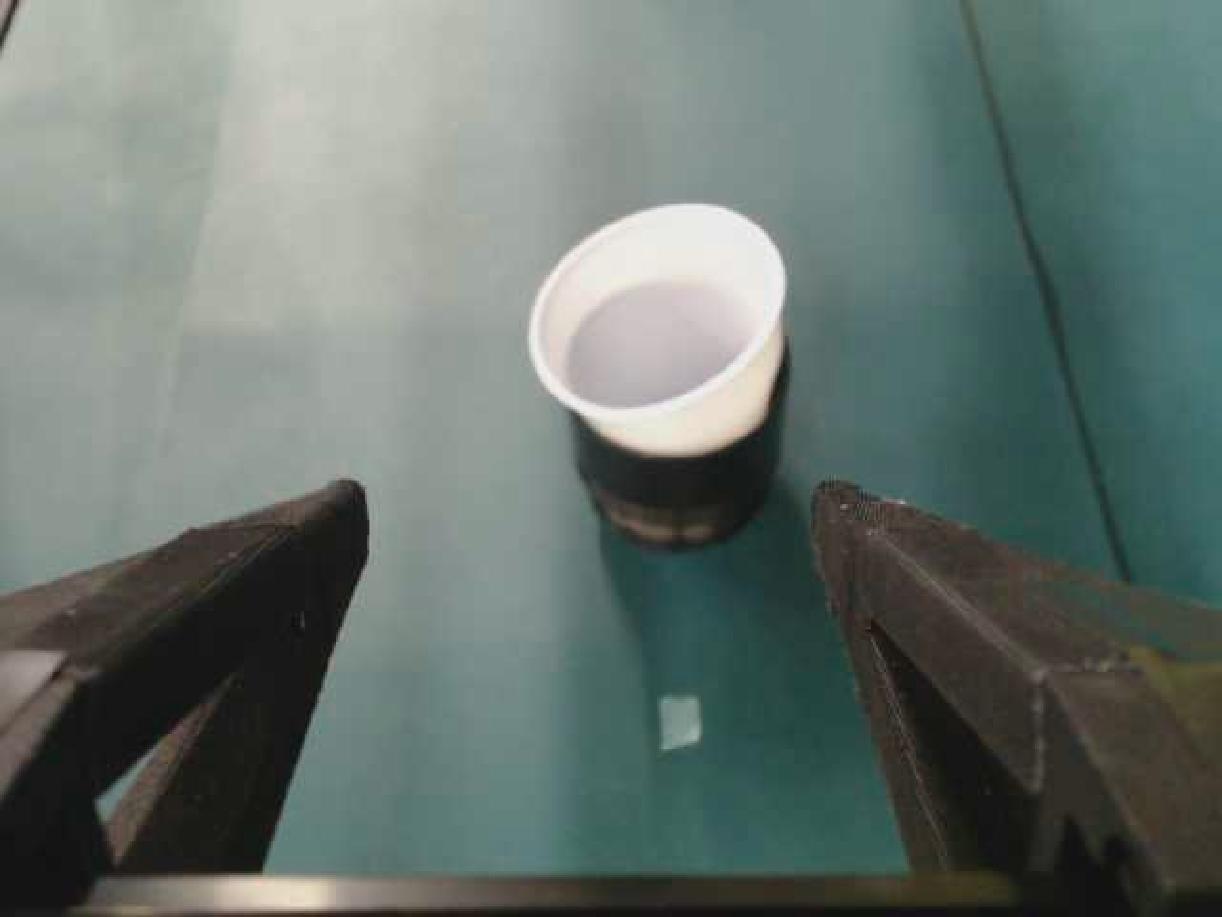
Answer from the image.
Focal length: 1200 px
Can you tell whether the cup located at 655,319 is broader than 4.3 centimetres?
yes
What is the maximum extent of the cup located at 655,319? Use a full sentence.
Measured along its longest side, the cup located at 655,319 is about 10.8 centimetres.
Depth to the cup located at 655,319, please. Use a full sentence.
Measured from the camera, the cup located at 655,319 is 39.5 centimetres away.
